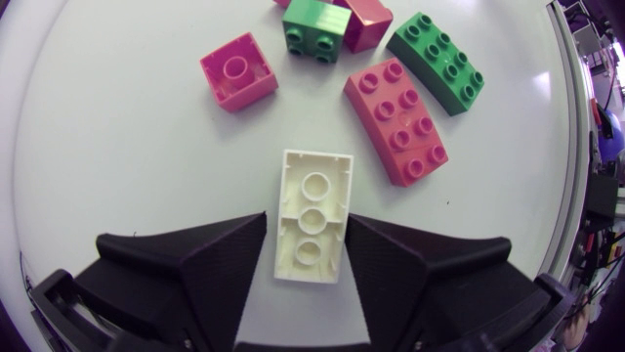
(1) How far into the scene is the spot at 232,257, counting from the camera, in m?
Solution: 0.083 m.
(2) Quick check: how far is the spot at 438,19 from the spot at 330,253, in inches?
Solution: 7.4 in.
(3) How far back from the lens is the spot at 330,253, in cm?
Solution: 12.2 cm.
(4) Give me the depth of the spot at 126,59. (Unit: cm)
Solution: 12.7 cm.
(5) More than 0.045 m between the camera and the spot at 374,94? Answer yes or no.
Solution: Yes.
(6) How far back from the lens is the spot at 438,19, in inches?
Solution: 4.8 in.
